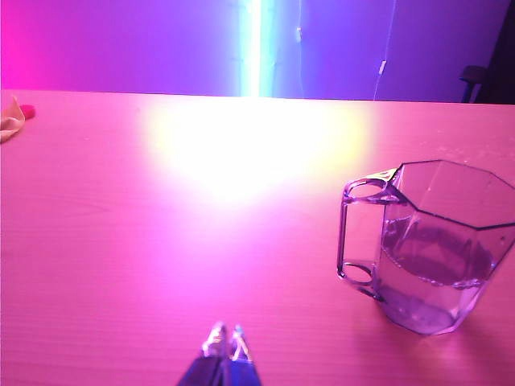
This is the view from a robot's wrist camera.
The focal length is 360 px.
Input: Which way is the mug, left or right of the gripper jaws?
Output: Right.
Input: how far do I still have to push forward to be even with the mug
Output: 107 mm.
